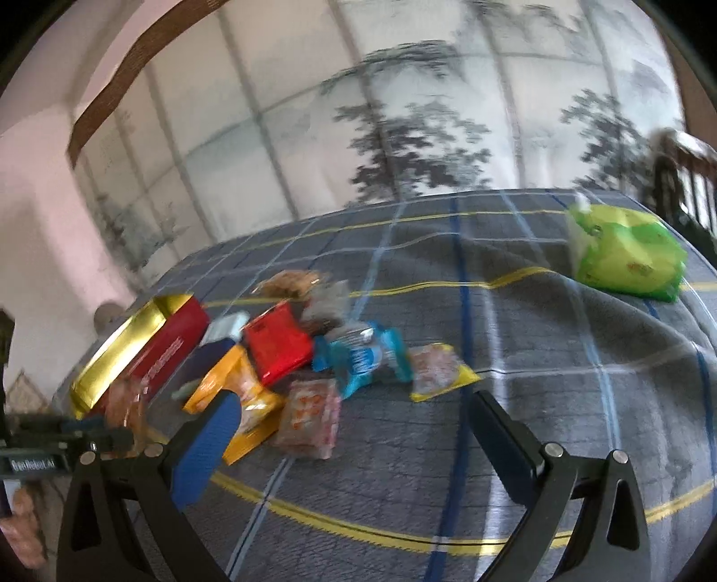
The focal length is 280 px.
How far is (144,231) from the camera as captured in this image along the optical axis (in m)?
1.427

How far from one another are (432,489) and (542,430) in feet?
0.230

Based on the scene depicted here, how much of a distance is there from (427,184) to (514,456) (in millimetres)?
1018

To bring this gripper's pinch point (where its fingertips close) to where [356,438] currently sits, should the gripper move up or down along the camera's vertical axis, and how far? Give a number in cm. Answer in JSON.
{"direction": "down", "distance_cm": 4.4}

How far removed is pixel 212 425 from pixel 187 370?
0.240 meters

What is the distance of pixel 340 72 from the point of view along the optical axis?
70.4 cm

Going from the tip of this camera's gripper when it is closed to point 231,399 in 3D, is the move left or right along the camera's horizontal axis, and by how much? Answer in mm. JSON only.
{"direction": "left", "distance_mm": 49}

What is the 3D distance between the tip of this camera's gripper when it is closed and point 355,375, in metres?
0.048

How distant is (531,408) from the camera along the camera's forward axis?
0.130 m

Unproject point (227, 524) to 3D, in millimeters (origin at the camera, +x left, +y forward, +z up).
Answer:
(79, 120, -136)

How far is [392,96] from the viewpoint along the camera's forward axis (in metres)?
0.732

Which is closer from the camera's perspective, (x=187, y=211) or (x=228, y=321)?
(x=228, y=321)

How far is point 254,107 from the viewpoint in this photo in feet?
2.852

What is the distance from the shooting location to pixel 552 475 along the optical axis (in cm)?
4.9

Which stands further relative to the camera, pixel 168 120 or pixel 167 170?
pixel 167 170

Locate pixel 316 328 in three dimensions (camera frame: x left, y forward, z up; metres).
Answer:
(0.032, 0.237, -0.016)

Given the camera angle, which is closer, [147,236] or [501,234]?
[501,234]

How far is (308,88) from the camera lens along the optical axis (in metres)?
0.773

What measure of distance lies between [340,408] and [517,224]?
33.6cm

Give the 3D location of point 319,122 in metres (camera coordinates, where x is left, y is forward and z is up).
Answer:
(0.127, 0.862, 0.705)

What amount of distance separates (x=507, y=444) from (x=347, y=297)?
202 mm

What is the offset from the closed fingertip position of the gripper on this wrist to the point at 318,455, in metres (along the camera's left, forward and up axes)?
(0.022, 0.016, -0.050)

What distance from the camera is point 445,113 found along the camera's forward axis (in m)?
0.739

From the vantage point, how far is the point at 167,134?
3.109ft

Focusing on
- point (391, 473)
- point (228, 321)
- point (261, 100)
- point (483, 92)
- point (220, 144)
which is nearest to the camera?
point (391, 473)

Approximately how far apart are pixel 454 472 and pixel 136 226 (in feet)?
6.924

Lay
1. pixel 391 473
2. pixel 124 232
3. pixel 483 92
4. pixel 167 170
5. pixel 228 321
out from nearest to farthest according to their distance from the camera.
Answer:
pixel 391 473 → pixel 228 321 → pixel 483 92 → pixel 167 170 → pixel 124 232
